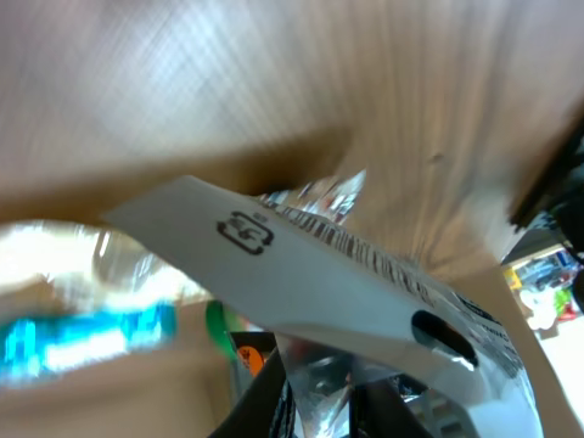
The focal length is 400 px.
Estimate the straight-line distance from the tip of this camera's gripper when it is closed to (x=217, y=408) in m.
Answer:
0.575

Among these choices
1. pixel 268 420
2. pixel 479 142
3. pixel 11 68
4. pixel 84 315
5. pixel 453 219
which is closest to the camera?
pixel 268 420

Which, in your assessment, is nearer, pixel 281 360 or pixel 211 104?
pixel 281 360

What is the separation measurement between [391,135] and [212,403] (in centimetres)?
51.8

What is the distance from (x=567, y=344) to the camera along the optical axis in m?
2.184

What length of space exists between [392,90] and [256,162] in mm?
85

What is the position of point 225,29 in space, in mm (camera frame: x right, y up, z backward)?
(-24, 69, -146)

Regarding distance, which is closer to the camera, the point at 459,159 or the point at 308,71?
the point at 308,71

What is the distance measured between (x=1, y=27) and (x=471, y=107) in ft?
0.762

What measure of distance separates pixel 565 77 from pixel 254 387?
0.907ft

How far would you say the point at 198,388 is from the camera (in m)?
0.607

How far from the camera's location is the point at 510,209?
48.5cm

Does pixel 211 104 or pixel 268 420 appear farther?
pixel 211 104

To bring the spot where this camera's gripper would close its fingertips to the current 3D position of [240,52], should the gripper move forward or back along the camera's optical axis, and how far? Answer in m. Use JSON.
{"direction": "forward", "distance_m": 0.062}

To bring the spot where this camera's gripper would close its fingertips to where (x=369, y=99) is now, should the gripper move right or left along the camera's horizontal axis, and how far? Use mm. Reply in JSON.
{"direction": "right", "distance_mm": 33}

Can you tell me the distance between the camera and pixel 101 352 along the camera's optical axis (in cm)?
36.3

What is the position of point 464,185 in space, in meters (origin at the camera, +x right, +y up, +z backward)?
(0.163, 0.032, -0.361)

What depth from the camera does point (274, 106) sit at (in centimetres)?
19.1

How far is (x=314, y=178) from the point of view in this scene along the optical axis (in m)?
0.267

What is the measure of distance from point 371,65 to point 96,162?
0.137 metres

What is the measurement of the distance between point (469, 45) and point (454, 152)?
4.49 inches

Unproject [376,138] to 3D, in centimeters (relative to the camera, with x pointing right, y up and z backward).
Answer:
(5.3, 5.0, -24.2)

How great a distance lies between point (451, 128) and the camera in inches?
10.15

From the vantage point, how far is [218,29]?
14.6cm

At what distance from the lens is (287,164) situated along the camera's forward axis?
0.241 m

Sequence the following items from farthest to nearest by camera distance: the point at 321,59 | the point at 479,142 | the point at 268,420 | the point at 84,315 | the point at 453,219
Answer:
1. the point at 453,219
2. the point at 84,315
3. the point at 479,142
4. the point at 321,59
5. the point at 268,420

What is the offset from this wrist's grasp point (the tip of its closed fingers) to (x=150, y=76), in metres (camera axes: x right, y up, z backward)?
(-0.062, 0.090, -0.062)
